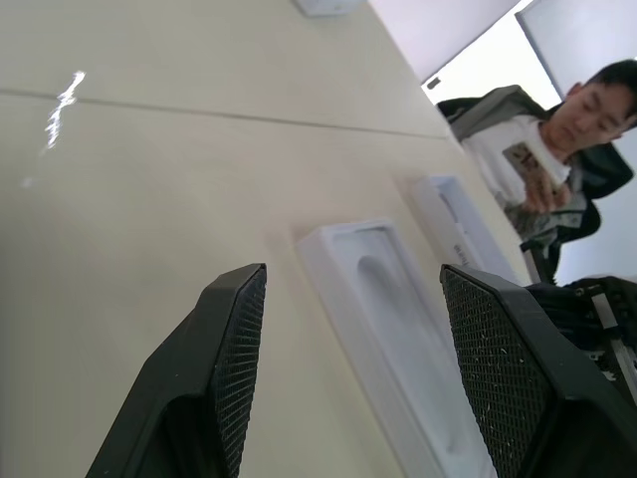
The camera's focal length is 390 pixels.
1. Now determine: the spot at (x=196, y=435) or the spot at (x=358, y=438), which is farther from the camera?
the spot at (x=358, y=438)
2. How far off is the spot at (x=395, y=208) from the spot at (x=234, y=284)? Roughly is fine.
about 12 inches
3. Is the spot at (x=416, y=430) nearer than 5 inches to the camera or not? Write 1 for yes and 0 for no.
0
4. How far is the spot at (x=409, y=202) from where the picture was taken? Roughly is fine.
about 16 inches
5. Would you say the spot at (x=234, y=284) sits under 2 inches away from the camera? Write 1 for yes and 0 for no.
0
